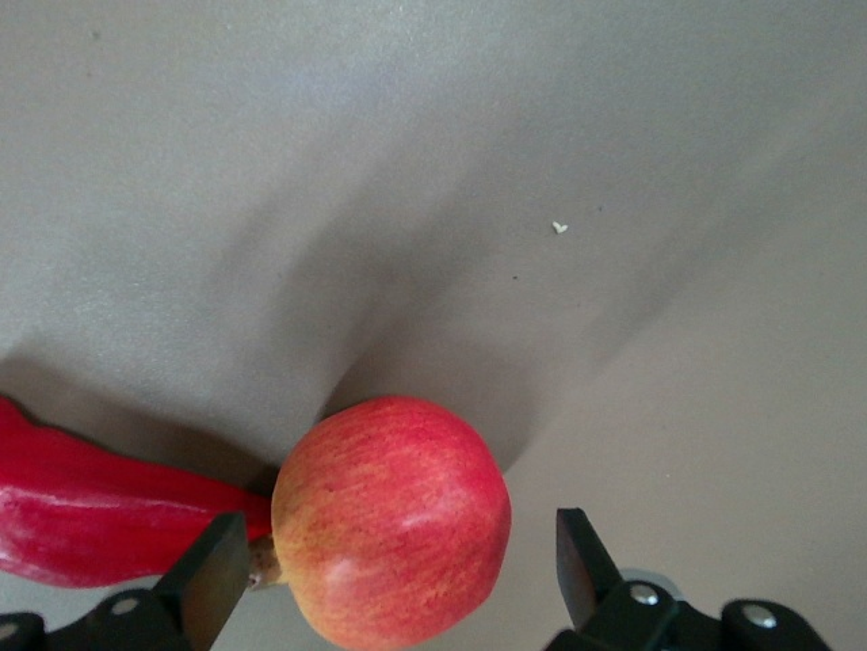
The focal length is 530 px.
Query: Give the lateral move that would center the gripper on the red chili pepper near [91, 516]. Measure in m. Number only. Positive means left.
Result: +0.098
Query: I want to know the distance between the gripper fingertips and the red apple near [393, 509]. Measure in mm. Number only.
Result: 17
